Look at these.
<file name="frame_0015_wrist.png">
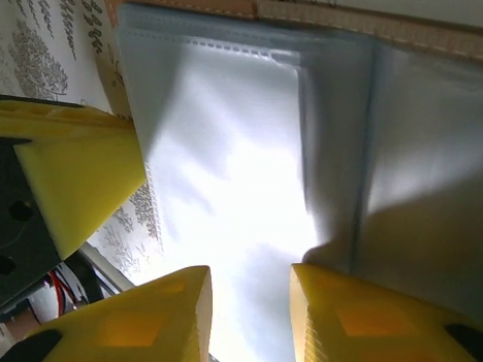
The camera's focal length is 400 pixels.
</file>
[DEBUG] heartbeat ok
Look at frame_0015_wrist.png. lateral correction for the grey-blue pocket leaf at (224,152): Left 7 millimeters.
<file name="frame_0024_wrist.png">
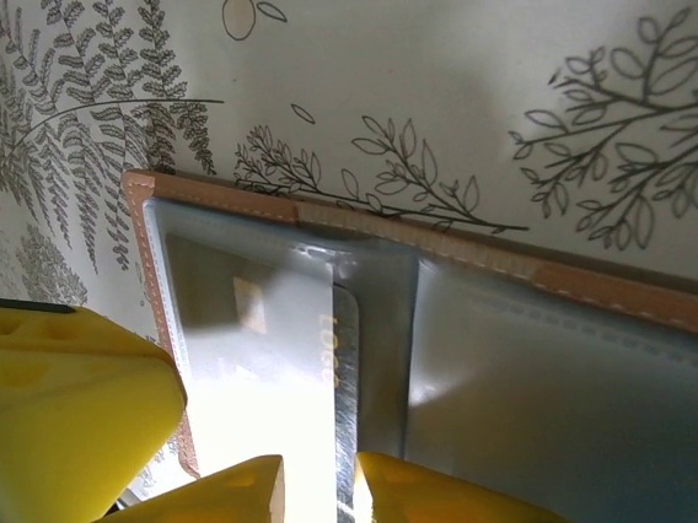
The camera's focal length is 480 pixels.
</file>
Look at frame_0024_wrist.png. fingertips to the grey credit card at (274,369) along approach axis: 24 millimeters.
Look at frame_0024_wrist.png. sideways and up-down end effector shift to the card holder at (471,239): Right 22 millimeters, up 49 millimeters.
